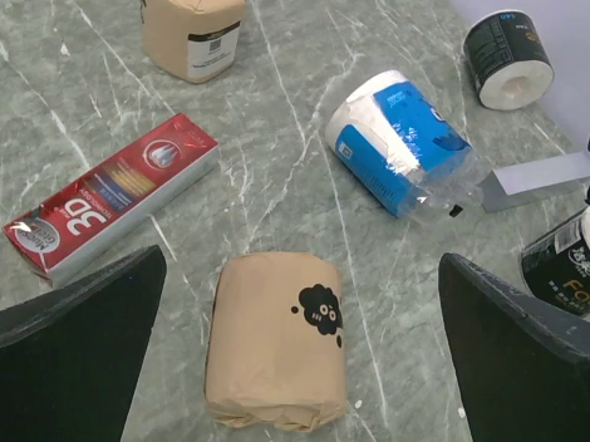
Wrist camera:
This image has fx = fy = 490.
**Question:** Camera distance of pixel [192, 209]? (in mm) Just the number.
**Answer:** 499

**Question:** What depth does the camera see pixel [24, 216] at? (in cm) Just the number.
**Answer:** 41.5

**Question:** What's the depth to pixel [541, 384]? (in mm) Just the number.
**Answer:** 81

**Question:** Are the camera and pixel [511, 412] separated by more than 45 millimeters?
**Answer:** yes

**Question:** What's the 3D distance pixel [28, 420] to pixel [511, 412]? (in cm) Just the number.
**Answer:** 8.7

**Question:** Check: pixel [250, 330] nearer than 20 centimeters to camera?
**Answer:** no

